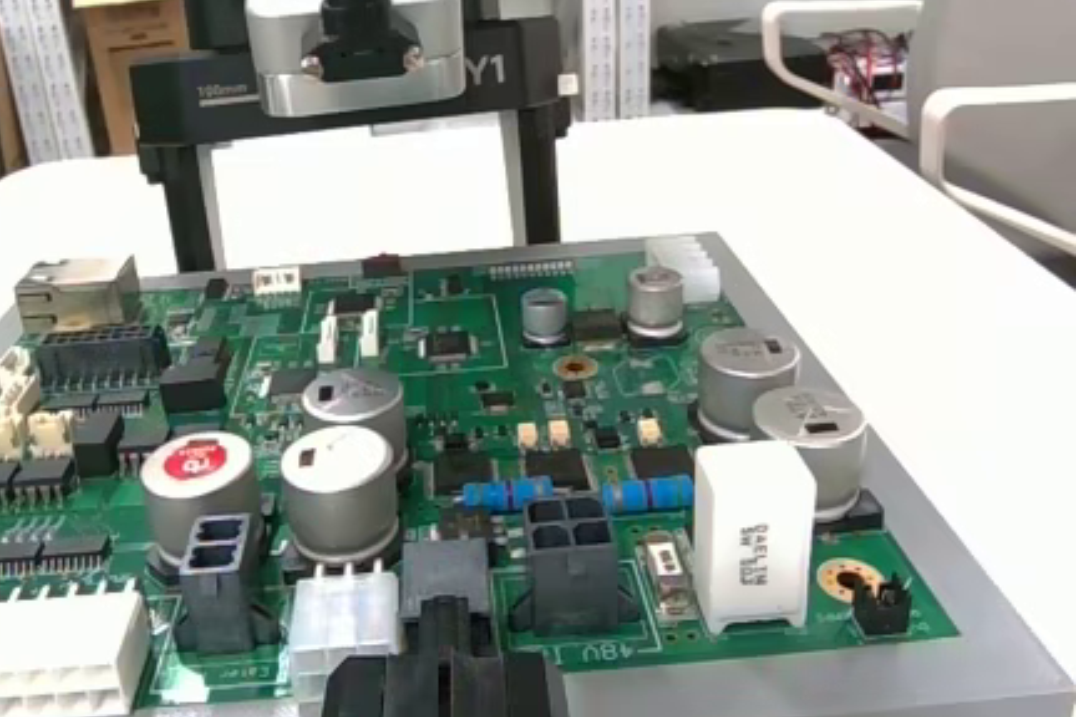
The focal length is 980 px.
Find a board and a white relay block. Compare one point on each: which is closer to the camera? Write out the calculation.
Board: at (616, 387), depth ≈ 20.0 cm
White relay block: at (753, 521), depth ≈ 13.4 cm
Depths: 13.4 < 20.0
Answer: white relay block
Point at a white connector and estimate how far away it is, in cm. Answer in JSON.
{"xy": [41, 658], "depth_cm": 13.0}
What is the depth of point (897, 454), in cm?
41.3
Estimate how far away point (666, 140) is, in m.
0.827
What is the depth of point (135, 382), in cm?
21.7
